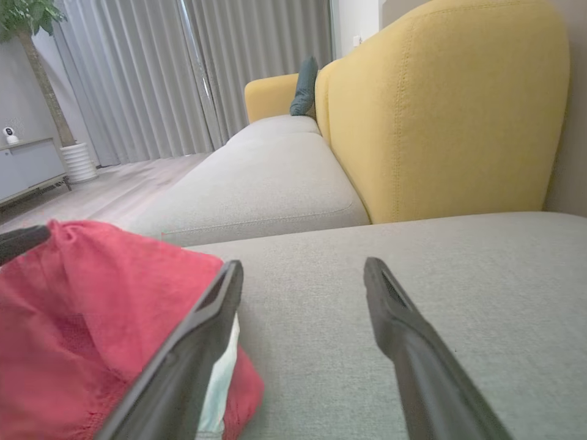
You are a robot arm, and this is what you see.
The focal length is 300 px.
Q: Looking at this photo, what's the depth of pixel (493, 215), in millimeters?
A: The depth is 452 millimeters.
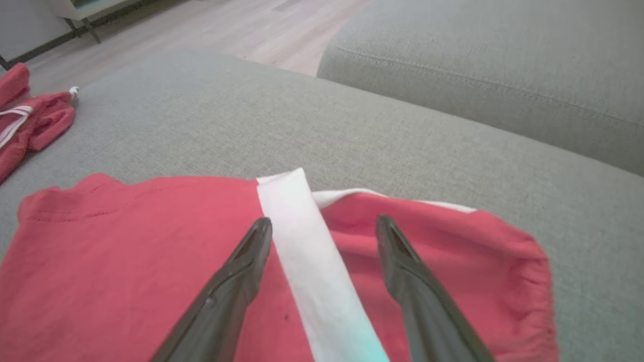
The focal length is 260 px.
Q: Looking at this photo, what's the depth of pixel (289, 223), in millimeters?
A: The depth is 114 millimeters.
